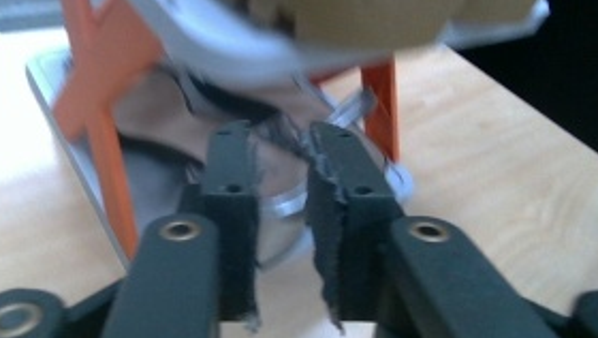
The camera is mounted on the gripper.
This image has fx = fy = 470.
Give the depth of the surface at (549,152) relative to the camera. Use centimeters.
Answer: 52.4 cm
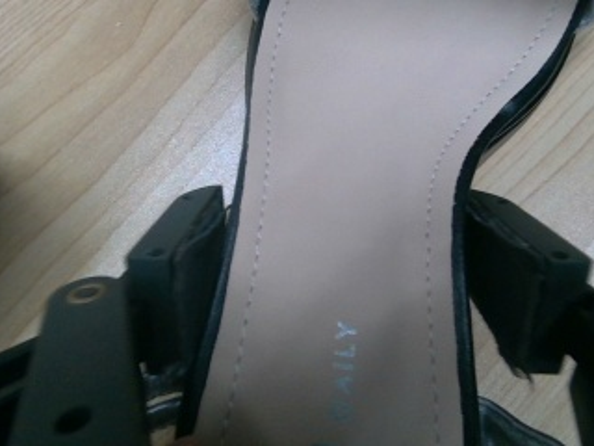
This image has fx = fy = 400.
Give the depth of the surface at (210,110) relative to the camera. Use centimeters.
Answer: 11.8 cm
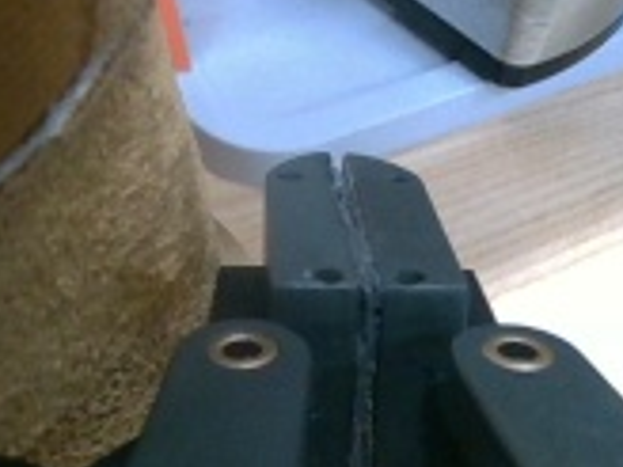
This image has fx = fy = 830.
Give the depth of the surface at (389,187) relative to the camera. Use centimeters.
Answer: 11.1 cm
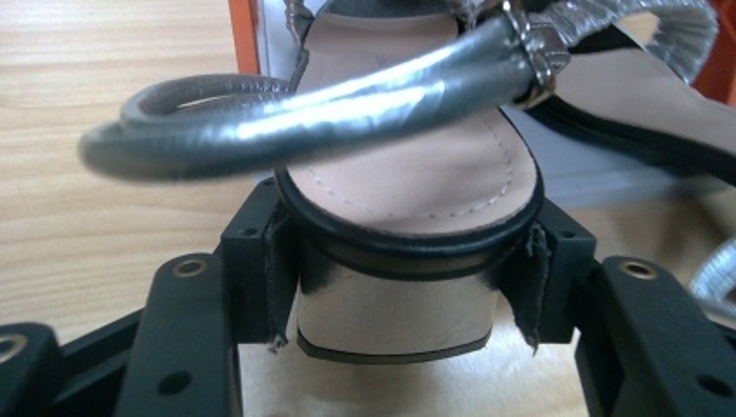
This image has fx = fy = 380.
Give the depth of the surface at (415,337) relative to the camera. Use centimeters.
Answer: 8.4 cm
